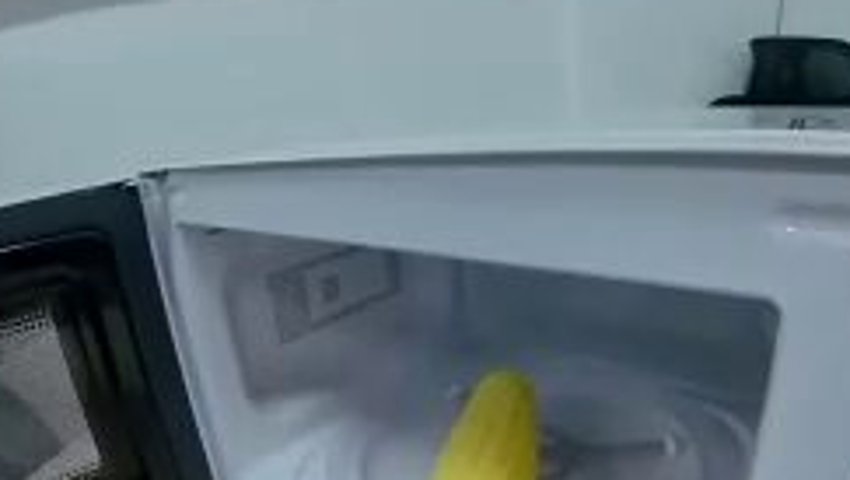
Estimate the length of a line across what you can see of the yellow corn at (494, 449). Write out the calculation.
Actual span ≈ 5.2 cm
Edge pixels: (444, 443), (542, 455)
Apparent span = √((542 - 444)² + (455 - 443)²) = 99 px
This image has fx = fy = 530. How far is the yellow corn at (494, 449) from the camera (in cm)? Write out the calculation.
Depth = focal length × actual span / apparent span = 530 × 5.2 / 99 = 27.8 cm
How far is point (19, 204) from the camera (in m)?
0.241
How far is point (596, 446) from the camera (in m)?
0.326
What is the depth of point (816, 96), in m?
1.008
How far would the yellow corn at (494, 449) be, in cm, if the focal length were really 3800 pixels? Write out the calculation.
Depth = focal length × actual span / apparent span = 3800 × 5.2 / 99 = 199.6 cm
